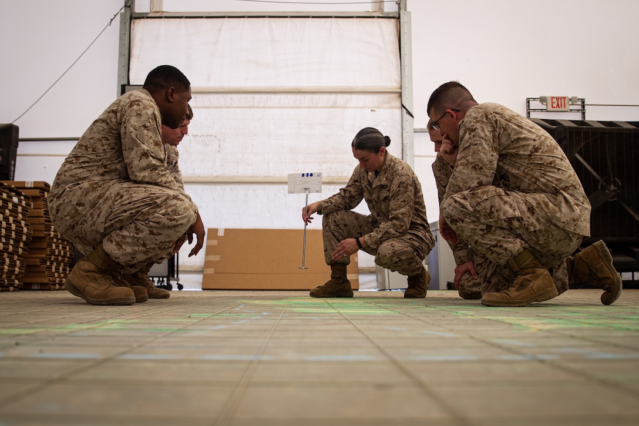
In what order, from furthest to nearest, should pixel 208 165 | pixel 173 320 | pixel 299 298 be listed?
1. pixel 208 165
2. pixel 299 298
3. pixel 173 320

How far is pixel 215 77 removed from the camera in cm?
625

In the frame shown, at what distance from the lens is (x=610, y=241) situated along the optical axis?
166 inches

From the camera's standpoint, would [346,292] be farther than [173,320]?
Yes

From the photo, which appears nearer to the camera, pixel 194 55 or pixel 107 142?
pixel 107 142

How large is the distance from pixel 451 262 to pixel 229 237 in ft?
8.99

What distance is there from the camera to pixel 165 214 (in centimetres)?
223

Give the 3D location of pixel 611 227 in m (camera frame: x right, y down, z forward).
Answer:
(2.58, 0.13, 4.23)

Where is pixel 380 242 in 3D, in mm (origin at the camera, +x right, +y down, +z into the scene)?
(395, 193, 3082)

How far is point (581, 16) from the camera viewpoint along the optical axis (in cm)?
689

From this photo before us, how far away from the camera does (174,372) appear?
0.72 meters

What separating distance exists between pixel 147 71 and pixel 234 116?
1269 millimetres

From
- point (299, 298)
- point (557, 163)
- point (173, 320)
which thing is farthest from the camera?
point (299, 298)

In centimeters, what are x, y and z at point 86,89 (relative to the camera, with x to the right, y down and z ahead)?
(-309, -163, 634)

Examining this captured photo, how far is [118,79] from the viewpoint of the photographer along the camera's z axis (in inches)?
242

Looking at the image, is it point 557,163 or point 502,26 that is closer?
point 557,163

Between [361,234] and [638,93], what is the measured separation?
20.0 ft

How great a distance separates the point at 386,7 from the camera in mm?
6383

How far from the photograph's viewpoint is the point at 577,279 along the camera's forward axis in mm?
2307

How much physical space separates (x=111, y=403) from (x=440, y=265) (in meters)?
4.84

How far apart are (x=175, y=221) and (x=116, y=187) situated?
0.31 metres

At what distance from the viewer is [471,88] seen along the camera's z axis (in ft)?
22.0

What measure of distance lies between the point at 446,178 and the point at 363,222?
63 centimetres
